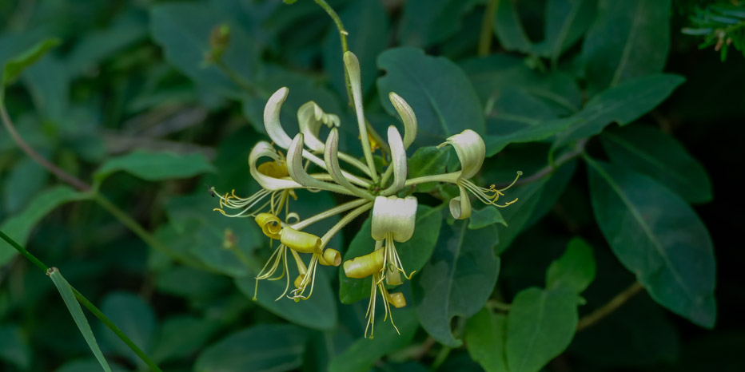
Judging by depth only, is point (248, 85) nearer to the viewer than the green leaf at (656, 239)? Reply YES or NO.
NO
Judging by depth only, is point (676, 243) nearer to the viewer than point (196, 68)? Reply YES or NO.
YES
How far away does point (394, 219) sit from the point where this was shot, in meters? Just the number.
0.207
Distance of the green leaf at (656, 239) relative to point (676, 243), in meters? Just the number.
0.006
